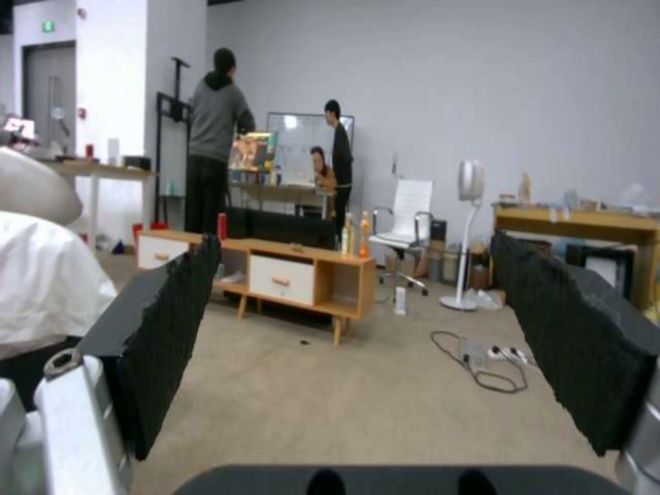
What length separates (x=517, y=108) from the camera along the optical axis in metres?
4.16

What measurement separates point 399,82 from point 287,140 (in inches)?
68.69

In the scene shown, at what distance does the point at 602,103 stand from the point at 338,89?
325.0 centimetres

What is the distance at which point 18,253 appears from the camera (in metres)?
0.66

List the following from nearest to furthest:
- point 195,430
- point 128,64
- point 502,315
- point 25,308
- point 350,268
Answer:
point 25,308
point 195,430
point 350,268
point 502,315
point 128,64

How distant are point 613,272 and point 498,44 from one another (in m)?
2.43

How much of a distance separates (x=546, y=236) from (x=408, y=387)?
9.993ft

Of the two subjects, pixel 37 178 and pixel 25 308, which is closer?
pixel 25 308

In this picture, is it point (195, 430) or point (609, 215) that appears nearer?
point (195, 430)

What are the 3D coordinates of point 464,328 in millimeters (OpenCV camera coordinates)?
(963, 456, 2443)

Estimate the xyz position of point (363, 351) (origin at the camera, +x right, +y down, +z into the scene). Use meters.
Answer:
(0.173, 0.445, 1.868)

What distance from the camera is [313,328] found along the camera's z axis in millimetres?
2136

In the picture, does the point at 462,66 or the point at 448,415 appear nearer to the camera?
the point at 448,415

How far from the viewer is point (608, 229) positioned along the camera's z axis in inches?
129.75

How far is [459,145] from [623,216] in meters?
1.84

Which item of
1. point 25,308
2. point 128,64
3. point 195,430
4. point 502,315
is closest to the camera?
point 25,308

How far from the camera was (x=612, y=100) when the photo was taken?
12.513 feet

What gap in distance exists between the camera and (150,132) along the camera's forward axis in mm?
3933

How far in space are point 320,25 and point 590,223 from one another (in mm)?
3986

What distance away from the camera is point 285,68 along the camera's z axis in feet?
17.33

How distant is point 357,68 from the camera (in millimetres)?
4880

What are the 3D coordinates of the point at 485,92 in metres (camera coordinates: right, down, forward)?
(1.960, -1.461, 4.287)

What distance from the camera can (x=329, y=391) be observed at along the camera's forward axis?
1424 millimetres
